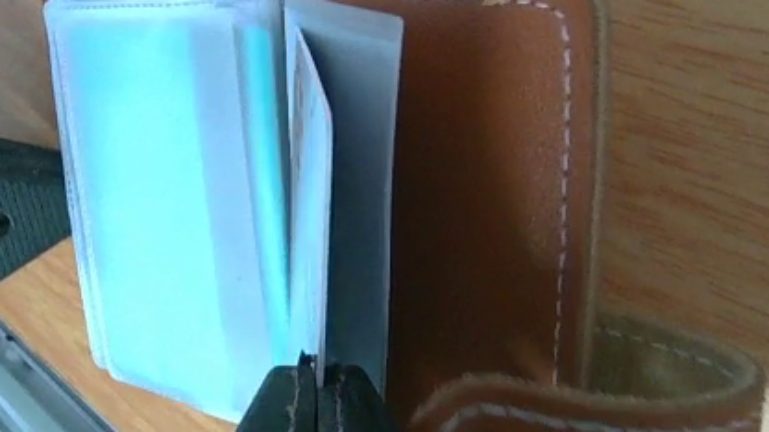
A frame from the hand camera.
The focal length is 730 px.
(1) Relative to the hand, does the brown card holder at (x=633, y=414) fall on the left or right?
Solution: right
